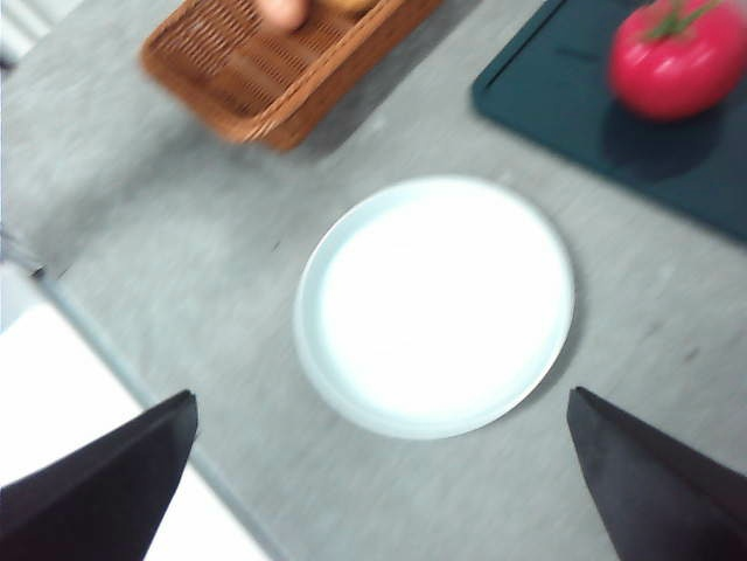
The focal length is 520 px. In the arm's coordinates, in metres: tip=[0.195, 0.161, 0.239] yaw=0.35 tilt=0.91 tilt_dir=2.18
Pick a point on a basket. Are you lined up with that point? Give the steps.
Basket: pixel (258, 84)
Going straight down, the gripper lands at: (501, 503)
Offset right in the picture ~ -0.185 m
Offset up in the picture ~ 0.366 m
Picture right, in the arm's axes = (cos(yaw), sin(yaw)) = (cos(0.35), sin(0.35)) = (0.939, 0.343)
Picture up, in the arm's axes = (-sin(yaw), cos(yaw)) = (-0.343, 0.939)
Move = offset right * picture right + offset up * picture up = -0.185 * (0.939, 0.343) + 0.366 * (-0.343, 0.939) = (-0.299, 0.280) m
Goal = tip + move = (0.195, 0.161) + (-0.299, 0.280) = (-0.104, 0.441) m
Distance to move = sqrt((-0.299)**2 + 0.280**2) = 0.410 m
Lined up (within 0.02 m)? 0.410 >= 0.02, so no
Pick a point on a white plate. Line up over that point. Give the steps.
White plate: pixel (434, 300)
Going straight down, the gripper lands at: (501, 503)
Offset right in the picture ~ -0.030 m
Offset up in the picture ~ 0.128 m
Picture right, in the arm's axes = (cos(yaw), sin(yaw)) = (cos(0.35), sin(0.35)) = (0.939, 0.343)
Picture up, in the arm's axes = (-sin(yaw), cos(yaw)) = (-0.343, 0.939)
Move = offset right * picture right + offset up * picture up = -0.030 * (0.939, 0.343) + 0.128 * (-0.343, 0.939) = (-0.072, 0.110) m
Goal = tip + move = (0.195, 0.161) + (-0.072, 0.110) = (0.123, 0.271) m
Distance to move = sqrt((-0.072)**2 + 0.110**2) = 0.131 m
Already lined up (within 0.02 m)? 0.131 >= 0.02, so no
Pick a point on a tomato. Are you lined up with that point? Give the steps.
Tomato: pixel (678, 57)
Going straight down, the gripper lands at: (501, 503)
Offset right in the picture ~ 0.140 m
Offset up in the picture ~ 0.240 m
Picture right, in the arm's axes = (cos(yaw), sin(yaw)) = (cos(0.35), sin(0.35)) = (0.939, 0.343)
Picture up, in the arm's axes = (-sin(yaw), cos(yaw)) = (-0.343, 0.939)
Move = offset right * picture right + offset up * picture up = 0.140 * (0.939, 0.343) + 0.240 * (-0.343, 0.939) = (0.049, 0.273) m
Goal = tip + move = (0.195, 0.161) + (0.049, 0.273) = (0.244, 0.434) m
Distance to move = sqrt(0.049**2 + 0.273**2) = 0.277 m
Lined up (within 0.02 m)? 0.277 >= 0.02, so no
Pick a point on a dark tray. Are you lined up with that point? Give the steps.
Dark tray: pixel (543, 88)
Going straight down, the gripper lands at: (501, 503)
Offset right in the picture ~ 0.065 m
Offset up in the picture ~ 0.294 m
Picture right, in the arm's axes = (cos(yaw), sin(yaw)) = (cos(0.35), sin(0.35)) = (0.939, 0.343)
Picture up, in the arm's axes = (-sin(yaw), cos(yaw)) = (-0.343, 0.939)
Move = offset right * picture right + offset up * picture up = 0.065 * (0.939, 0.343) + 0.294 * (-0.343, 0.939) = (-0.040, 0.298) m
Goal = tip + move = (0.195, 0.161) + (-0.040, 0.298) = (0.155, 0.459) m
Distance to move = sqrt((-0.040)**2 + 0.298**2) = 0.301 m
Lined up (within 0.02 m)? 0.301 >= 0.02, so no
